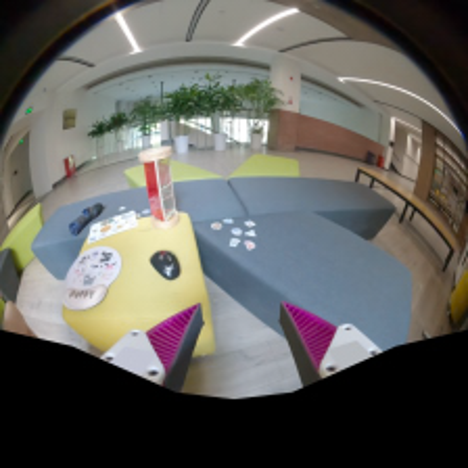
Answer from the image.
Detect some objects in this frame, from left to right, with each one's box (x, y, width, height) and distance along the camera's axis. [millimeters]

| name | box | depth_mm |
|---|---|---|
| green potted plant | [88, 119, 21, 38] | 4004 |
| green potted plant | [107, 113, 23, 40] | 4183 |
| lime green ottoman | [123, 161, 98, 27] | 1171 |
| green potted plant | [130, 98, 29, 50] | 4364 |
| red wooden hourglass | [138, 146, 42, 84] | 494 |
| black computer mouse | [150, 251, 30, 29] | 401 |
| green potted plant | [165, 84, 38, 71] | 2937 |
| blue-gray ottoman | [194, 213, 218, 136] | 508 |
| green potted plant | [201, 73, 41, 77] | 3119 |
| lime green ottoman | [230, 155, 71, 23] | 1378 |
| blue-gray ottoman | [230, 178, 165, 62] | 872 |
| green potted plant | [240, 79, 42, 69] | 3315 |

